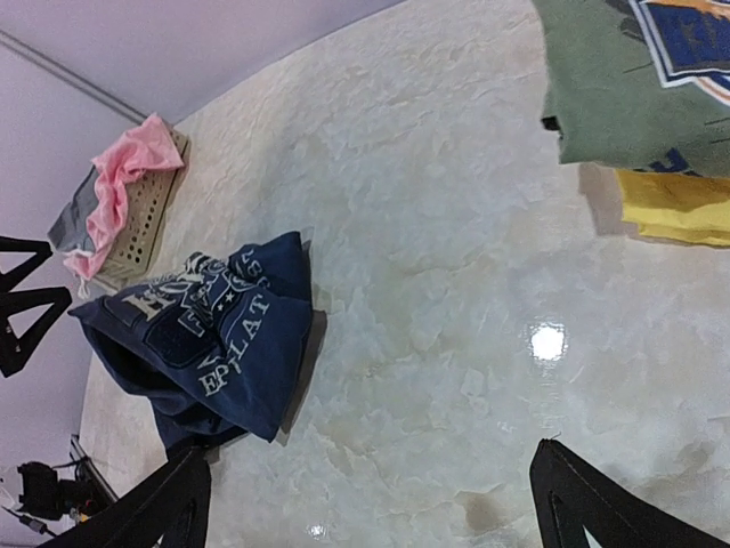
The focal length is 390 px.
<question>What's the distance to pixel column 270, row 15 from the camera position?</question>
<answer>From the viewpoint of this photo, pixel column 270, row 15 is 0.478 m away.</answer>
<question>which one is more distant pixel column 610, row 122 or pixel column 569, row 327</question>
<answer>Checking pixel column 610, row 122 against pixel column 569, row 327, the farther from the camera turns out to be pixel column 569, row 327.</answer>
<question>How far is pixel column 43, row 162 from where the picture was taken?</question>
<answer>The estimated depth of pixel column 43, row 162 from the camera is 0.589 m.</answer>
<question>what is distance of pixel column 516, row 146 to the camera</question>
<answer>Pixel column 516, row 146 is at a depth of 0.257 m.</answer>
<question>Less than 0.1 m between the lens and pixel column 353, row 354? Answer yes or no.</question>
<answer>no</answer>
